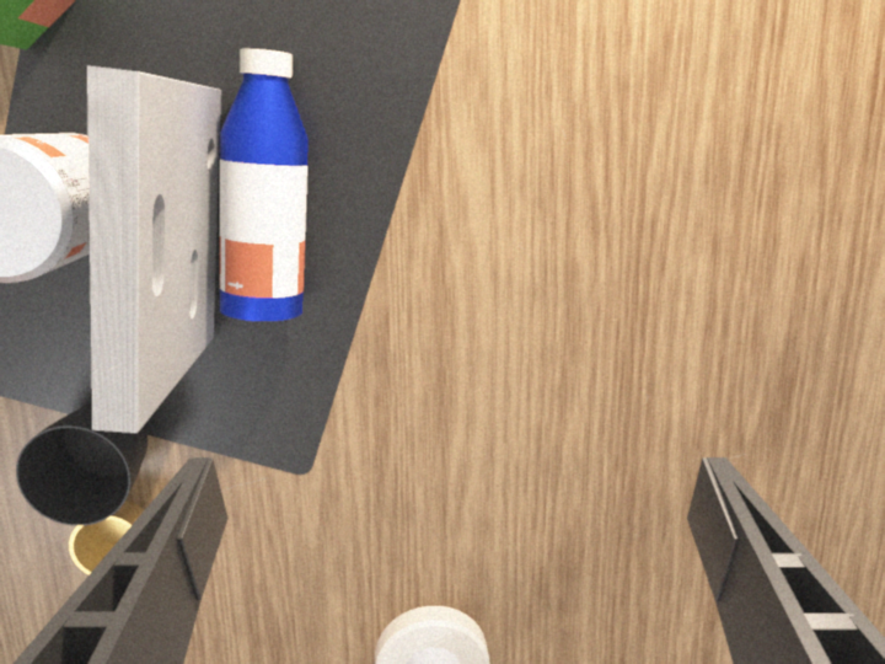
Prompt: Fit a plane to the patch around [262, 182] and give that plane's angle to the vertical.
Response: 83°

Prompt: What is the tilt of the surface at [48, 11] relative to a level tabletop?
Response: 90°

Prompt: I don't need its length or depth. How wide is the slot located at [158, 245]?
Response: 2.0 cm

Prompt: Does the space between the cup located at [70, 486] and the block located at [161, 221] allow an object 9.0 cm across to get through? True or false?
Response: false

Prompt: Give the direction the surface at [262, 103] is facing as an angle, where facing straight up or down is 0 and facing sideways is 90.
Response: 23°

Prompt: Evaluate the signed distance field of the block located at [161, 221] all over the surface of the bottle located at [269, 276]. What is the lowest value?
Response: 0.6 cm

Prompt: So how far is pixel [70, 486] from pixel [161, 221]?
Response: 24.1 cm

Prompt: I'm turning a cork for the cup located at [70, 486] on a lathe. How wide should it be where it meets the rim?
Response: 6.7 cm

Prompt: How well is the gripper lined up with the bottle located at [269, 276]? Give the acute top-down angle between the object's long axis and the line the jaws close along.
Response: 85°

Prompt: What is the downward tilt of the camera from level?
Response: 74°

